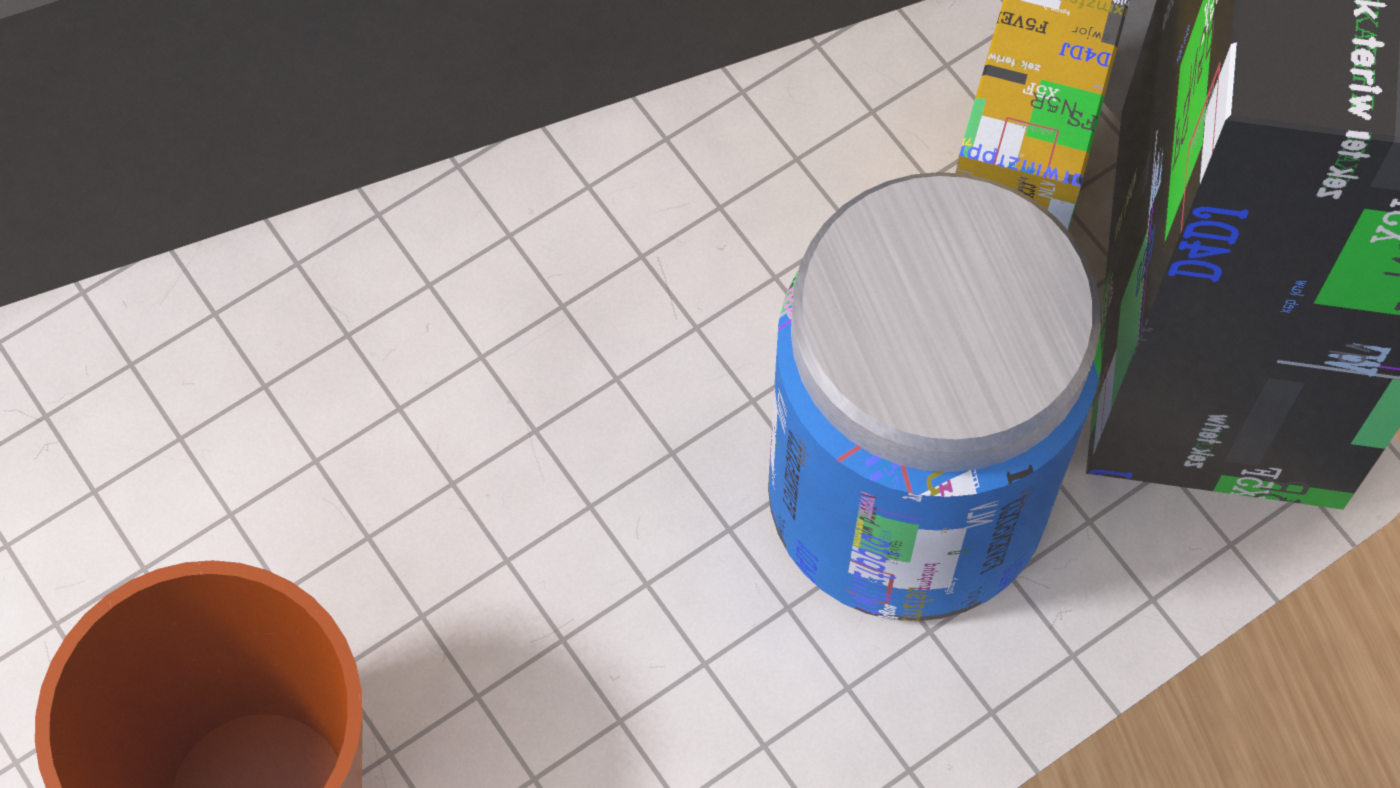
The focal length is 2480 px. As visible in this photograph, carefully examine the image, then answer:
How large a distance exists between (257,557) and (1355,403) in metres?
0.26

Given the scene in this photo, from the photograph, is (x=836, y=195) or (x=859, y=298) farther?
(x=836, y=195)

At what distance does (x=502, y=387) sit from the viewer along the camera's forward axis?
620mm

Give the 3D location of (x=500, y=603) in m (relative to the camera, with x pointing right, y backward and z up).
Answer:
(-0.048, -0.598, -0.050)

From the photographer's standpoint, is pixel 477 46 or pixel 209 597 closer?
pixel 209 597

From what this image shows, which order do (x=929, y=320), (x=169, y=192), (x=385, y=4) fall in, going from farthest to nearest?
(x=169, y=192) > (x=385, y=4) > (x=929, y=320)

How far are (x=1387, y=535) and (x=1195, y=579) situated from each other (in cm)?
82.1

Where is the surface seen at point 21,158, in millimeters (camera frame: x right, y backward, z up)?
(-156, -572, 54)

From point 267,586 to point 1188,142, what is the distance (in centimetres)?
21.0

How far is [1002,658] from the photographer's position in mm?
592

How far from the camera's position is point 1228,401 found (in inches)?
21.94

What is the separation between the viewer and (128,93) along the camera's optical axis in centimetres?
56.5

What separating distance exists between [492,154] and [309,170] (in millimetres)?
49

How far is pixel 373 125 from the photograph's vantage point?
61.6 cm

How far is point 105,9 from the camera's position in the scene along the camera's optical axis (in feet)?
1.75

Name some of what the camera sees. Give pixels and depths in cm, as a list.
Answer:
- jar [929, 393]: 49.8 cm

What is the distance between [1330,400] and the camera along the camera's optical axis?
549 mm

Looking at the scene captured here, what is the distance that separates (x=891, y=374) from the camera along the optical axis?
0.50 m
